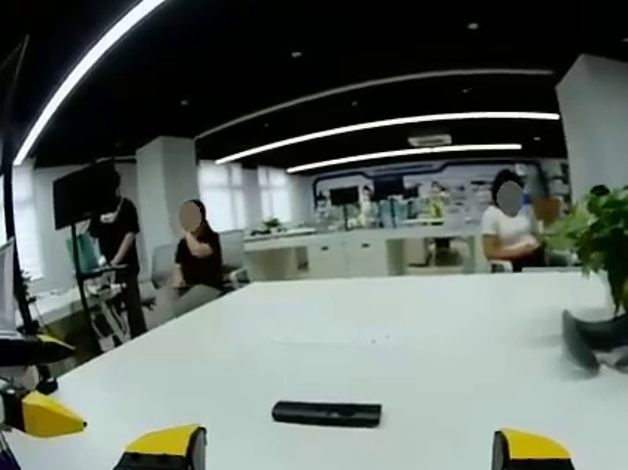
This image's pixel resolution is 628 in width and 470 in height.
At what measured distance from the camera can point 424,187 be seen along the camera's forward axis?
4116mm

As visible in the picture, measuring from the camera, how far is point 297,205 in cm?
480.8

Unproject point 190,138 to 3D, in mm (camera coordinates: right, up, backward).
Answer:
(-1723, 1384, -4016)

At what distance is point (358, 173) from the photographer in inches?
183.35

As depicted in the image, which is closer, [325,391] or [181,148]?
[325,391]

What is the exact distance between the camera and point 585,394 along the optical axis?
27.0cm

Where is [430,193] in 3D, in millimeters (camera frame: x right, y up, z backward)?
(1549, 596, -4034)

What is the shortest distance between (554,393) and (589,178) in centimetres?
281.0

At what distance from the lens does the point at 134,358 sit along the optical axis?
639 mm

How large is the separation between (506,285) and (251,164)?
4.509 meters

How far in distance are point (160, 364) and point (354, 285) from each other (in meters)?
0.686

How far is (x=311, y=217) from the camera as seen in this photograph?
185.57 inches

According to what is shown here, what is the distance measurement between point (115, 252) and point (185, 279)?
0.697m

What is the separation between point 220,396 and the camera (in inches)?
17.86

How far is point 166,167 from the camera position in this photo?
3642mm

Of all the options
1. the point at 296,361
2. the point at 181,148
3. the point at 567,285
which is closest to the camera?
the point at 296,361

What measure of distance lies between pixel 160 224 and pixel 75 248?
7.065ft

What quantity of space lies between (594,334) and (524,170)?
4377 mm

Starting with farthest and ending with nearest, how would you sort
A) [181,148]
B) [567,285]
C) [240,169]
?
[240,169]
[181,148]
[567,285]

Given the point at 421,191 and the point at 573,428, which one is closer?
the point at 573,428

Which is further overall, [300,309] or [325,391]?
[300,309]

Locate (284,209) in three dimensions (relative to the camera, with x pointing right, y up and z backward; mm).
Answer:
(-456, 390, -4795)

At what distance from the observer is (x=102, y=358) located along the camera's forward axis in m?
0.650
